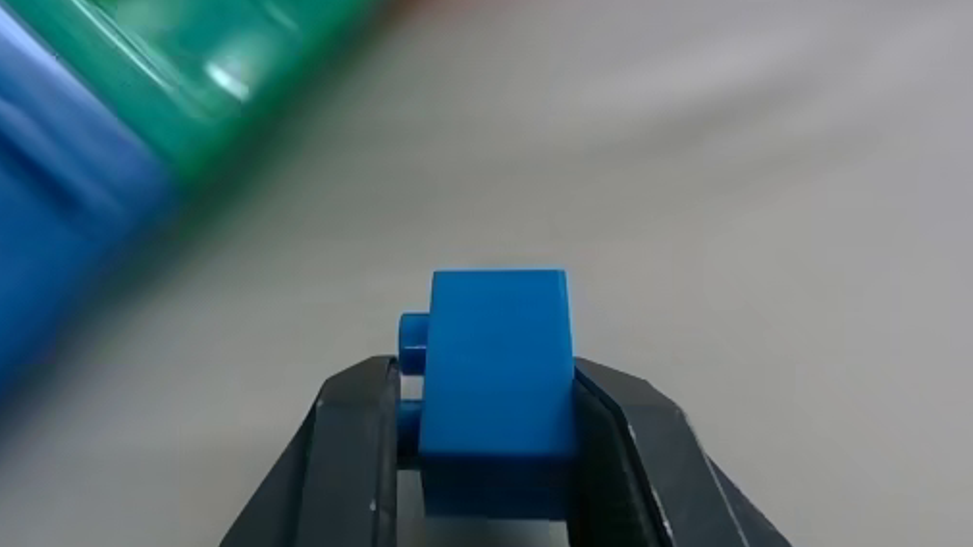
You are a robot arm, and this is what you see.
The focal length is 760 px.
object length the blue block located at (x=492, y=343) (centimeters)	3
depth to the blue block located at (x=492, y=343) (centimeters)	9
